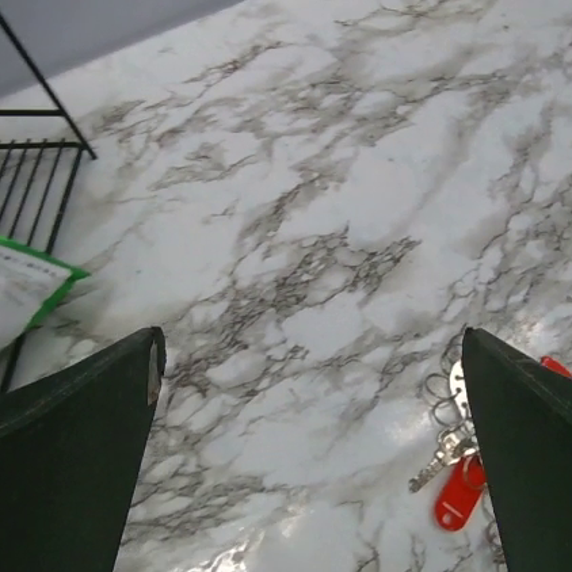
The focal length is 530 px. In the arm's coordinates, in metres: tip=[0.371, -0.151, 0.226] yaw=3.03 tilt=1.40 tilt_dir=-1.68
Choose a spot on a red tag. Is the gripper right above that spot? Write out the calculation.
Red tag: at (460, 492)
Going straight down, the gripper lands at: (323, 475)
Gap right in the picture ≈ 0.084 m
Gap up in the picture ≈ -0.011 m
Picture right, in the arm's axes = (cos(yaw), sin(yaw)) = (cos(3.03), sin(3.03)) = (-0.994, 0.111)
Picture up, in the arm's axes = (-sin(yaw), cos(yaw)) = (-0.111, -0.994)
Move = gap right × picture right + gap up × picture up = 0.084 × (-0.994, 0.111) + (-0.011) × (-0.111, -0.994) = (-0.082, 0.020) m
Goal = tip + move = (0.371, -0.151) + (-0.082, 0.020) = (0.289, -0.131) m
Distance to move = √((-0.082)² + 0.020²) = 0.084 m
Lined up (within 0.02 m)? 0.084 ≥ 0.02, so no
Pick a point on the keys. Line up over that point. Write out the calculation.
Keys: at (445, 447)
Going straight down, the gripper lands at: (323, 475)
Gap right in the picture ≈ 0.078 m
Gap up in the picture ≈ 0.017 m
Picture right, in the arm's axes = (cos(yaw), sin(yaw)) = (cos(3.03), sin(3.03)) = (-0.994, 0.111)
Picture up, in the arm's axes = (-sin(yaw), cos(yaw)) = (-0.111, -0.994)
Move = gap right × picture right + gap up × picture up = 0.078 × (-0.994, 0.111) + 0.017 × (-0.111, -0.994) = (-0.079, -0.008) m
Goal = tip + move = (0.371, -0.151) + (-0.079, -0.008) = (0.292, -0.159) m
Distance to move = √((-0.079)² + (-0.008)²) = 0.079 m
Lined up before moving (within 0.02 m)? 0.079 ≥ 0.02, so no
